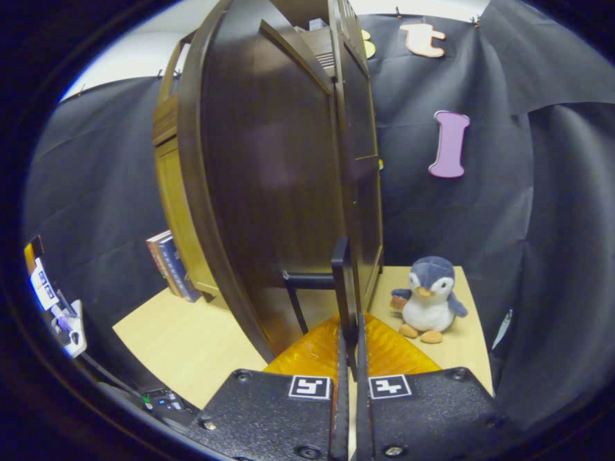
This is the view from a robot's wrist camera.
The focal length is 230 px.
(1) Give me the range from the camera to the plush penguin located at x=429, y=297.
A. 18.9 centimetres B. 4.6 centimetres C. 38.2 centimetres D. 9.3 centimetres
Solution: C
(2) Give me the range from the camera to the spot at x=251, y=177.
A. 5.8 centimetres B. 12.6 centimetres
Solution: B
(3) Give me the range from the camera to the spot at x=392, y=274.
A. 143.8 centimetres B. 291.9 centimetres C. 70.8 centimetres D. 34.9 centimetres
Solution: C
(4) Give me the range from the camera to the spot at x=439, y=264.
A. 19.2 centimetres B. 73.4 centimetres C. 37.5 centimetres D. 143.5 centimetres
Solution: C
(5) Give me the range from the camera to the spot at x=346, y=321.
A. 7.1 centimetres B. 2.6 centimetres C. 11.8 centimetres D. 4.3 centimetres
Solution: C
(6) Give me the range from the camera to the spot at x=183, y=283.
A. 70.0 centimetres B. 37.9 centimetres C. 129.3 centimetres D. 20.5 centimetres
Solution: A
